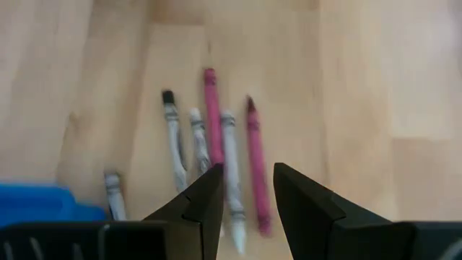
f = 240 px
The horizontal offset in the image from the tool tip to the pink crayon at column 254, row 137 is 0.006 m right.
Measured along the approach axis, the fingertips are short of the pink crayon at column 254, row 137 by 0.049 m.
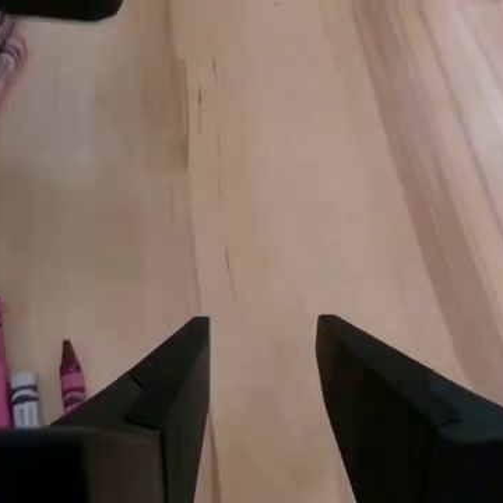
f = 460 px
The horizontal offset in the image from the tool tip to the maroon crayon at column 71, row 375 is 0.068 m left.
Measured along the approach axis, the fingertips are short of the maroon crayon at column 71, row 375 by 0.047 m.
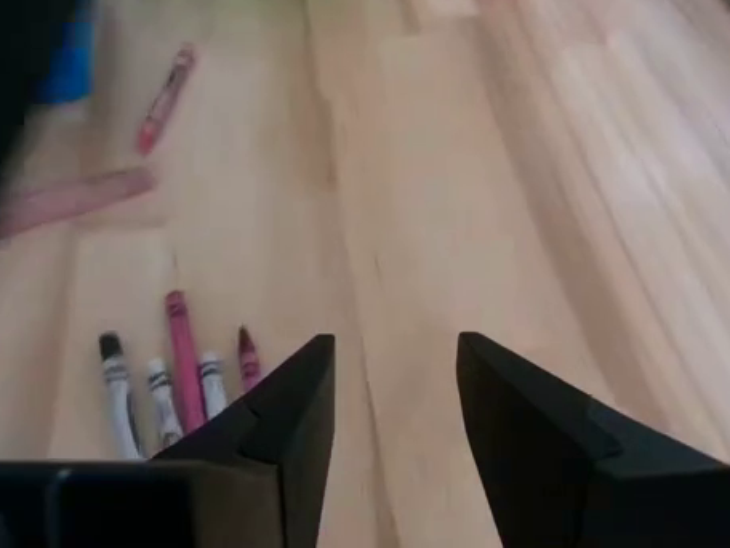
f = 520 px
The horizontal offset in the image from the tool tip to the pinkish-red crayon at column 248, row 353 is 0.057 m left.
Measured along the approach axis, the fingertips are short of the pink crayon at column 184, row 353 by 0.102 m.
